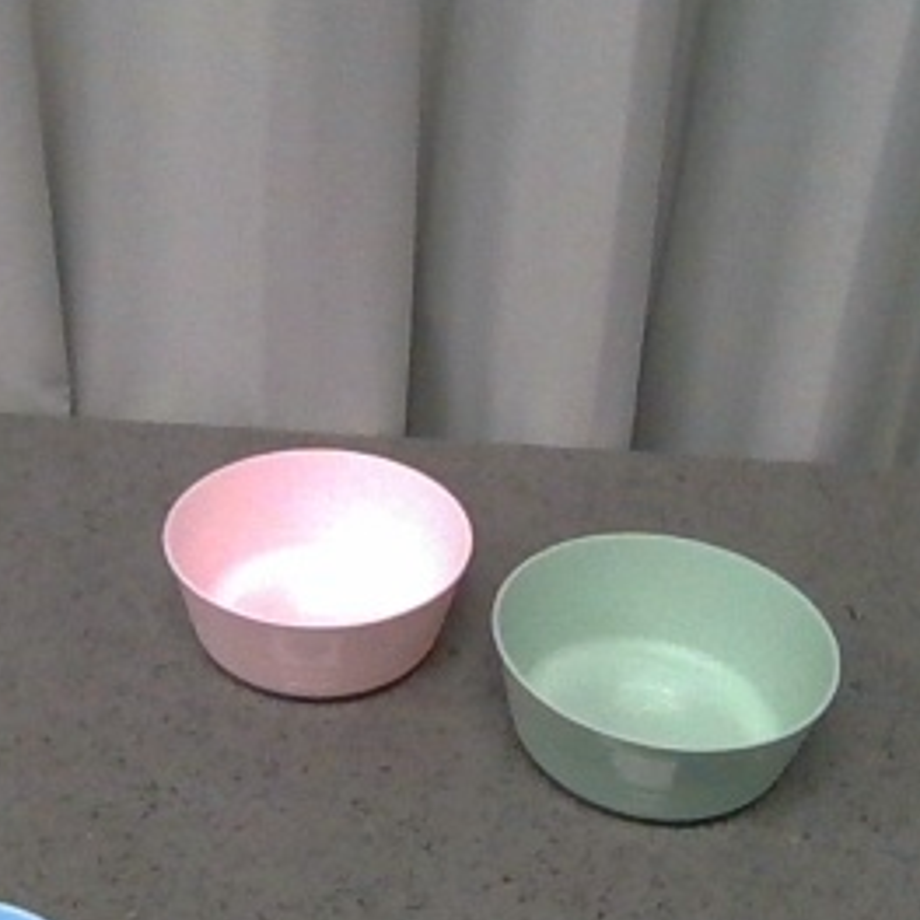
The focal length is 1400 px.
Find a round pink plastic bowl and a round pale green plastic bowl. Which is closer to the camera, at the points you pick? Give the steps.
Round pink plastic bowl: at (316, 557), depth ≈ 59.4 cm
Round pale green plastic bowl: at (673, 673), depth ≈ 52.8 cm
Depths: 52.8 < 59.4
Closer: round pale green plastic bowl
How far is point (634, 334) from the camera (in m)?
0.66
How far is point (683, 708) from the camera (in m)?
0.52
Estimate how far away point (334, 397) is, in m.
0.69
